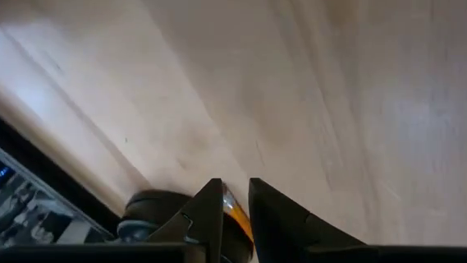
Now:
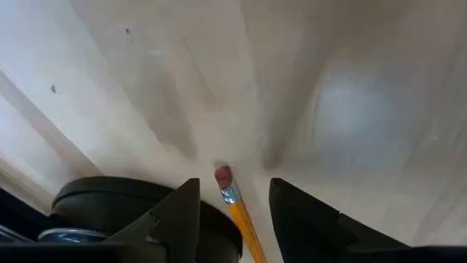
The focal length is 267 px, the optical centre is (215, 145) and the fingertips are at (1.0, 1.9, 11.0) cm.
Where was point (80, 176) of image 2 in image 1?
[140, 189]
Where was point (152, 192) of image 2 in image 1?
[182, 200]
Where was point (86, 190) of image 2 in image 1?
[144, 198]
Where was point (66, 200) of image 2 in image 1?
[133, 205]
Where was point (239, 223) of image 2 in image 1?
[243, 227]
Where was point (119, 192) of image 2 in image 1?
[163, 200]
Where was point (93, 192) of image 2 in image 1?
[148, 199]
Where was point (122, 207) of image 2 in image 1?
[164, 209]
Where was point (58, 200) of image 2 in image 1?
[128, 205]
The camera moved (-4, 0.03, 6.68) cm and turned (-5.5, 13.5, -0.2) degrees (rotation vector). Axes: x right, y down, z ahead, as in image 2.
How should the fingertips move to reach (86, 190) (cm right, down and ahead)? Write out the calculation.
Same point in image 1: (144, 198)
Lens distortion: small
Without the rotation = (144, 198) rotated by (5.5, -13.5, 0.2) degrees = (72, 175)
Disparity in y = 175 - 190 = -15 px
Pixels from centre = 175 - 145 = 30 px
Depth = (focal length · move down - pixels from centre · move ahead) / disparity = (267 · 0.03 - 30 · 6.68) / (-15) = (8.01 - 200.4) / (-15) = -192.39 / (-15) = 12.8 cm
Right of the camera = (x - centre x) · depth / focal length = (86 - 215) · 12.8 / 267 = -6.2 cm
Down from the camera = (y - centre y) · depth / focal length = (190 - 145) · 12.8 / 267 = 2.2 cm
From the fingertips = (right, down, depth) - fingertips = (-6.2, 2.2, 12.8) - (1.0, 1.9, 11.0) = (-7.2, 0.3, 1.8) cm
Between the fingers? no
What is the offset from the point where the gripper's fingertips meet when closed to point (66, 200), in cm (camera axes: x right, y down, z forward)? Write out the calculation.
Same point in image 1: (133, 205)
Lens distortion: small
Without the rotation = (133, 205) rotated by (5.5, -13.5, 0.2) degrees = (59, 183)
Disparity in y = 183 - 200 = -17 px
Pixels from centre = 183 - 145 = 38 px
Depth = (focal length · move down - pixels from centre · move ahead) / disparity = (267 · 0.03 - 38 · 6.68) / (-17) = (8.01 - 253.84) / (-17) = -245.83 / (-17) = 14.5 cm
Right of the camera = (x - centre x) · depth / focal length = (66 - 215) · 14.5 / 267 = -8.1 cm
Down from the camera = (y - centre y) · depth / focal length = (200 - 145) · 14.5 / 267 = 3.0 cm
From the fingertips = (right, down, depth) - fingertips = (-8.1, 3.0, 14.5) - (1.0, 1.9, 11.0) = (-9.1, 1.1, 3.5) cm
Between the fingers? no
